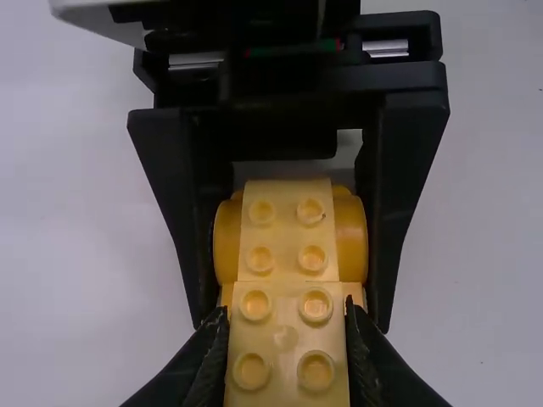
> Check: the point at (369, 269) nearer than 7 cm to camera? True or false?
false
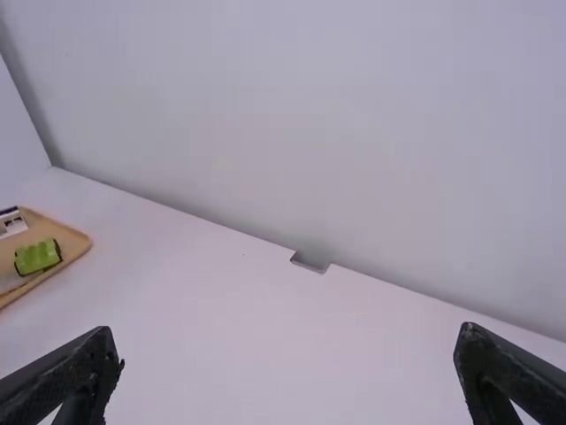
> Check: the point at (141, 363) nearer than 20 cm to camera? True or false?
false
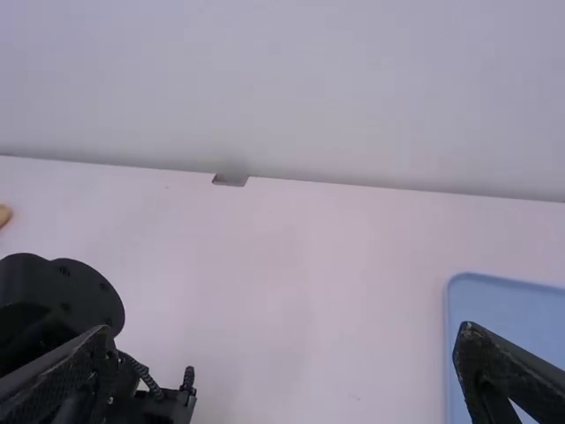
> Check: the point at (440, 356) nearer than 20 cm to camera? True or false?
false
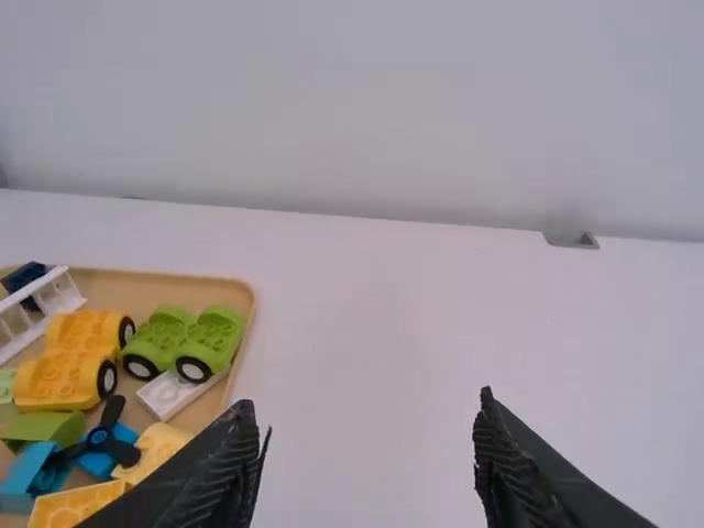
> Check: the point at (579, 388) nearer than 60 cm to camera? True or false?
true
